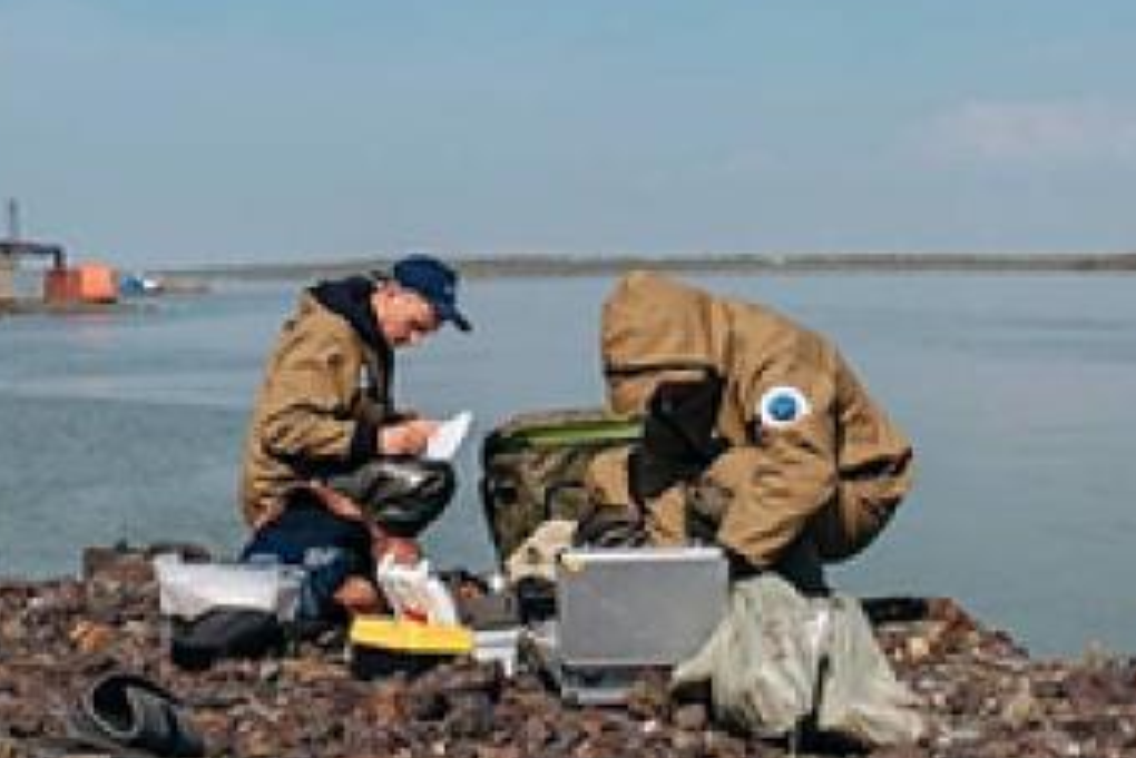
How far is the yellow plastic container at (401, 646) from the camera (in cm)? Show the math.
Edges: (347, 650), (473, 637)
Actual span ≈ 34.3 cm
Span in the image = √((473 - 347)² + (650 - 637)²) = 127 px
Focal length ≈ 2140 px
Distance from the camera = focal length · actual span / span in the image = 2140 · 34.3 / 127 = 578.0 cm
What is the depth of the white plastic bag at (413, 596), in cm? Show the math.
Edges: (378, 565), (460, 623)
Actual span ≈ 28.5 cm
Span in the image = √((460 - 378)² + (623 - 565)²) = 100 px
Distance from the camera = focal length · actual span / span in the image = 2140 · 28.5 / 100 = 609.9 cm
